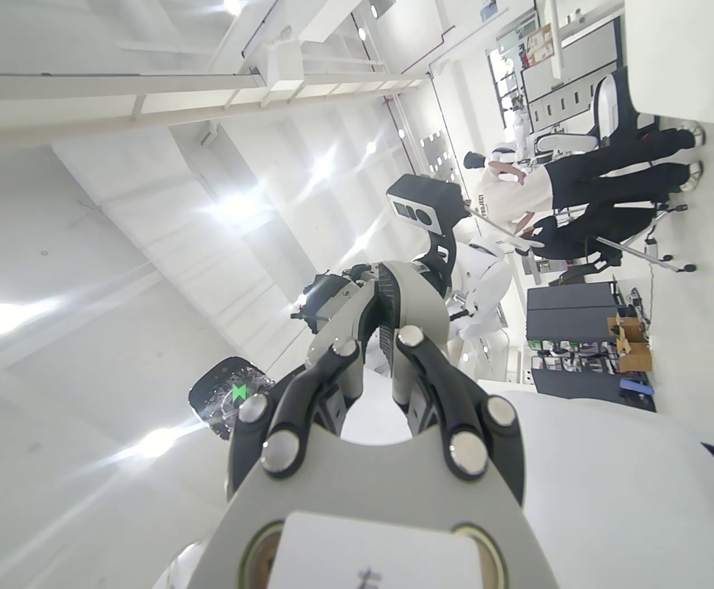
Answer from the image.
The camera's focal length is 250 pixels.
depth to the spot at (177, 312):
441 cm
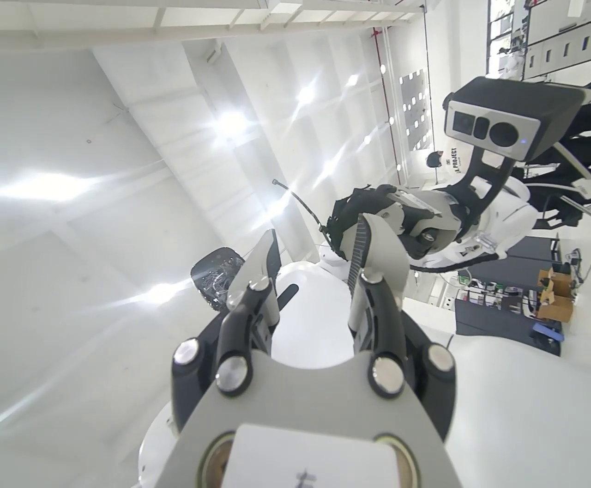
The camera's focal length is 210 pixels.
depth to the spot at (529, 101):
12 cm
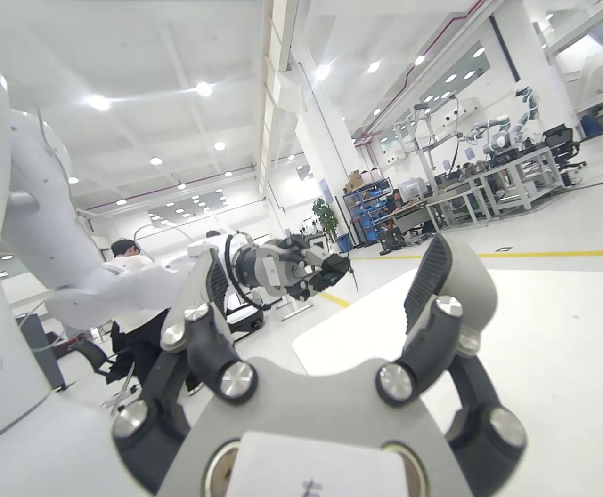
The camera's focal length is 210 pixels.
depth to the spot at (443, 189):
407 cm
